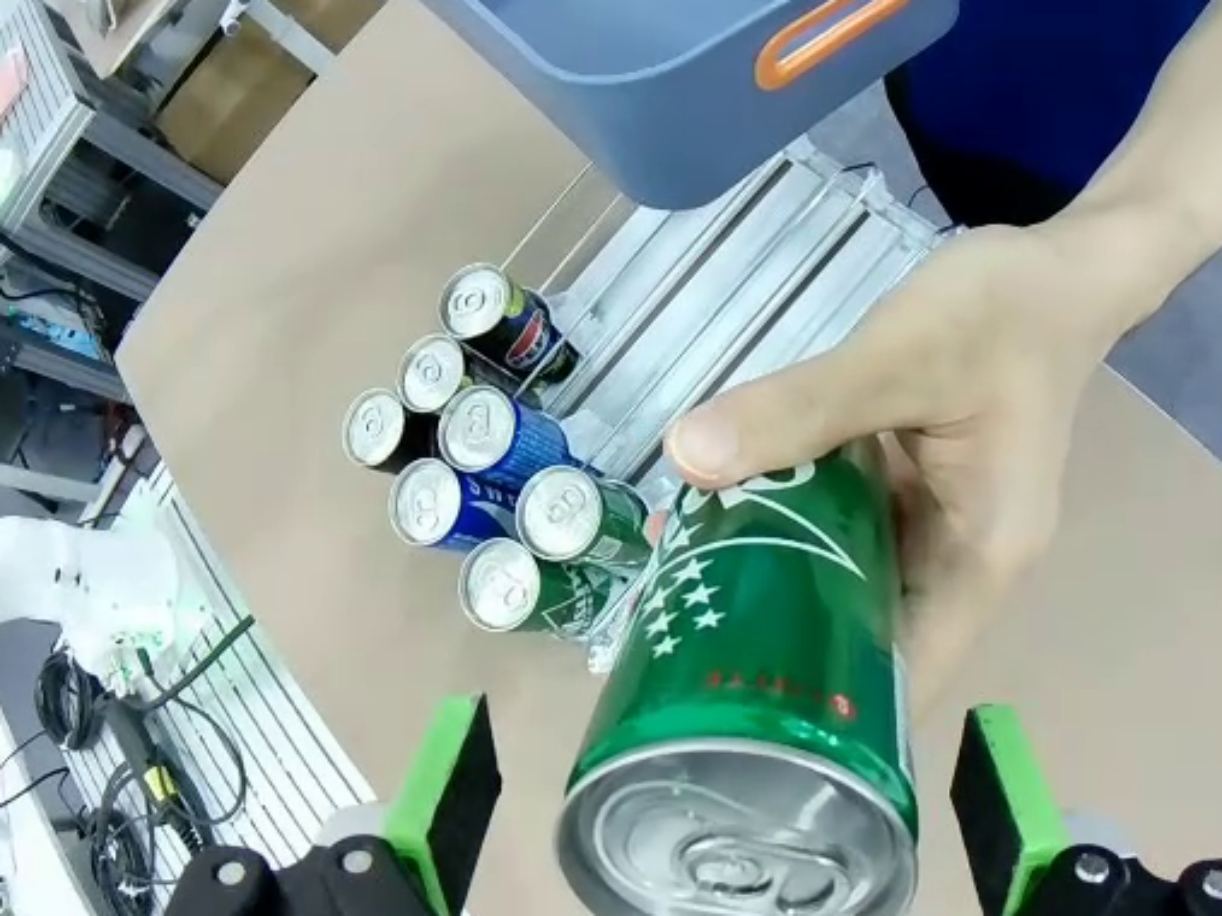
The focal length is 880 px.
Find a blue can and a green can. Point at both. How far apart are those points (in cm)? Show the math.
Blue can: pixel (442, 507), depth ≈ 49.3 cm
Green can: pixel (774, 782), depth ≈ 13.3 cm
Difference across the image ≈ 16.8 cm
Depth difference = 49.3 - 13.3 = 36.0 cm
Distance = sqrt(difference across the image^2 + depth difference^2) = sqrt(16.8^2 + 36.0^2) = 39.7 cm
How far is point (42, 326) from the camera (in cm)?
186.4
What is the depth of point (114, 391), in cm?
176.8
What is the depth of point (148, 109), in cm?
166.6
